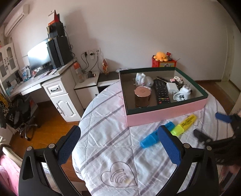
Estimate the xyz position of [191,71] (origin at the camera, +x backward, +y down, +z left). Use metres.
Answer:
(-1.345, -0.546, -1.439)

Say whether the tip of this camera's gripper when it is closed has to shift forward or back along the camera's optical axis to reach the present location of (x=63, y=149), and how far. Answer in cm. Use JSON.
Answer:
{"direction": "back", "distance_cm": 6.8}

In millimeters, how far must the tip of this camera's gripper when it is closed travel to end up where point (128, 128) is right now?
104

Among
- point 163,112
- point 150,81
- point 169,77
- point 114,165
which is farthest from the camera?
point 169,77

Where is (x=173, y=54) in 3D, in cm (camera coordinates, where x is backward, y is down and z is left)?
(-116.8, -72.0, -88.5)

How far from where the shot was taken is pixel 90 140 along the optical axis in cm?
20.6

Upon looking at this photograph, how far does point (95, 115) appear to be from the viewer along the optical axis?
27.0 cm

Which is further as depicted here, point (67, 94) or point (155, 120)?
point (67, 94)

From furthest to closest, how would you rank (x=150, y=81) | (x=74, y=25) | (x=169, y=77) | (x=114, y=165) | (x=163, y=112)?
(x=74, y=25) → (x=169, y=77) → (x=150, y=81) → (x=163, y=112) → (x=114, y=165)

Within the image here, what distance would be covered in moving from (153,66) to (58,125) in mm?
1656

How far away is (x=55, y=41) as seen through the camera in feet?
2.242

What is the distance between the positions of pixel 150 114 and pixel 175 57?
4.933 feet

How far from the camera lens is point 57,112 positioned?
1359mm

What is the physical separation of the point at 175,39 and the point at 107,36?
103.4cm

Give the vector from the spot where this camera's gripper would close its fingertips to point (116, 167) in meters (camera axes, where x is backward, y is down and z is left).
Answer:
(-0.018, 0.101, 0.004)

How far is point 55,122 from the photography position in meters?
1.186

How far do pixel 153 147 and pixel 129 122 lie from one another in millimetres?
81

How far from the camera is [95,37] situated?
3.261ft

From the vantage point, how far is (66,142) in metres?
0.070

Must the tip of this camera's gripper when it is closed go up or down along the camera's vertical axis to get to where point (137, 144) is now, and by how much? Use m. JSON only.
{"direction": "down", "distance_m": 0.066}

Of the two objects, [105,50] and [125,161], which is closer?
[125,161]

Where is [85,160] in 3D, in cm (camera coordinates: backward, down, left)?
(-16.3, 13.6, 7.2)

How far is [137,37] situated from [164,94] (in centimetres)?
111.0

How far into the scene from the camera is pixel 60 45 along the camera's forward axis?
0.761m

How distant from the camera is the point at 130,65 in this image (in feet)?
4.208

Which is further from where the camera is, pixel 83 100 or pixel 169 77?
pixel 83 100

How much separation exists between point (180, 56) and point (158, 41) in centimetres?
49.9
